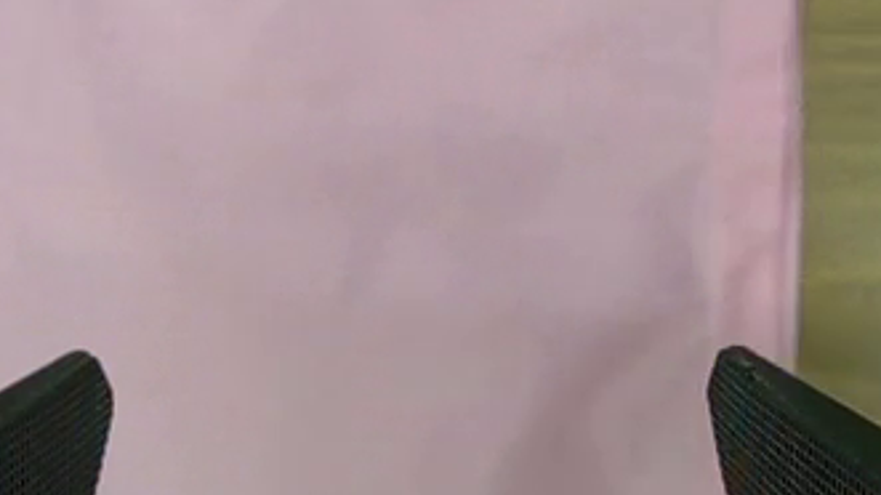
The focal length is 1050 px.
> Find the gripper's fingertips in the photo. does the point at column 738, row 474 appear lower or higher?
Lower
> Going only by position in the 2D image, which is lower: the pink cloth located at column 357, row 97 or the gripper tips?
The gripper tips
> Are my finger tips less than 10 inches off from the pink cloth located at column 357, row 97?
Yes
